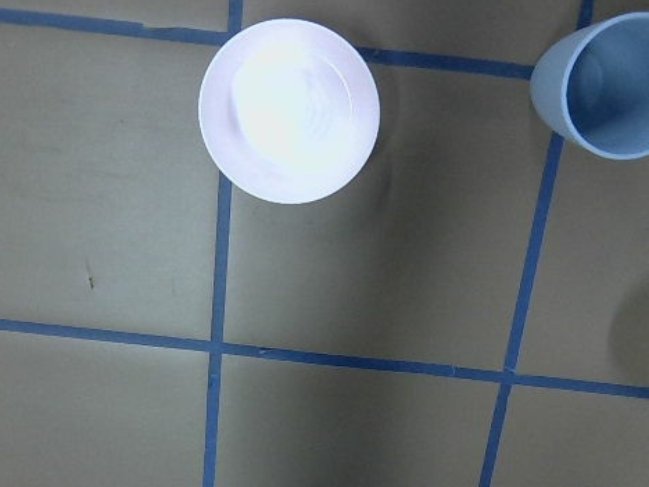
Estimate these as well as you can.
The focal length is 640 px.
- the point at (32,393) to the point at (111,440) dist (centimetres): 8
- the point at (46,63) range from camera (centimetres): 47
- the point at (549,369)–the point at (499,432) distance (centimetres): 7
